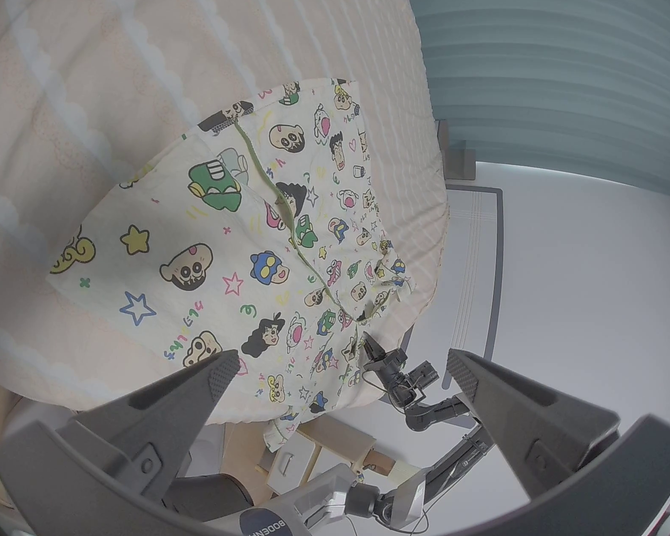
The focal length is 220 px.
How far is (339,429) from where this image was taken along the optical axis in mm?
1091

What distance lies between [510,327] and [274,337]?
46.60 inches

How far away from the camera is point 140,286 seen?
5.38 inches

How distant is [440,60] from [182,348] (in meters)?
1.659

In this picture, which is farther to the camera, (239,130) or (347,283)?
(347,283)

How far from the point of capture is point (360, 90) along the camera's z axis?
343 millimetres

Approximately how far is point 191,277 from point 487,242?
143.4cm

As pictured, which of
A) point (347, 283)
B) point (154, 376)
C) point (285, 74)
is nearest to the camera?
point (154, 376)

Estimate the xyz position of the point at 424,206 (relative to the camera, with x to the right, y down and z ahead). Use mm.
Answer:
(369, -248, 845)

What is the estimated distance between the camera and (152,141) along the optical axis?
0.122m

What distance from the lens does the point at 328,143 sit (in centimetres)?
29.6

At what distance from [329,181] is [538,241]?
4.710 ft

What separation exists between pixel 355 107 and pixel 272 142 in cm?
21.1

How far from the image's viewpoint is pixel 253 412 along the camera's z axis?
11.11 inches

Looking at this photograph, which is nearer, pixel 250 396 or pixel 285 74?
pixel 285 74

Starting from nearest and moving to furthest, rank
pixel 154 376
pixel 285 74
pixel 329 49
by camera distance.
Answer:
pixel 154 376
pixel 285 74
pixel 329 49

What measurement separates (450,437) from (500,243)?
3.641ft

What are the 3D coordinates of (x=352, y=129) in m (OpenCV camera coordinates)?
(0.029, -0.239, 0.338)

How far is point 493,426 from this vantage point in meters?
0.057

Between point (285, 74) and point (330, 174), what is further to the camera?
point (330, 174)

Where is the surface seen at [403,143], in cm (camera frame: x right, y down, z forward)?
(21.3, -38.6, 60.5)

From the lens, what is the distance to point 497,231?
1149mm

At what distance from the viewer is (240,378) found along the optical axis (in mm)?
237
